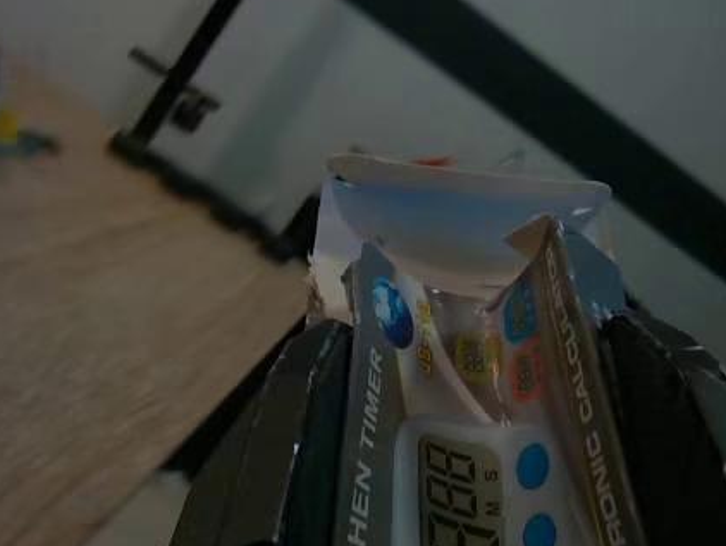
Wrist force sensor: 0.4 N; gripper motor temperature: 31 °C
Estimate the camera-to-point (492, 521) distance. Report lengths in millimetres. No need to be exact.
Somewhere near 100 mm.
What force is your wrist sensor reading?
My wrist force sensor reads 0.4 N.
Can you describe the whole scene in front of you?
A torn-open package with a picture of a digital timer and some printed words is close to the camera, between two dark gripper fingers. Behind it, a blurry light-brown wooden surface is on the left, and dark bars stand out against a pale grey background. The view is tilted and rather dim.
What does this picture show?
It shows an opened package with a digital timer printed on it, held between dark gripper fingers, with a wooden surface in the background.
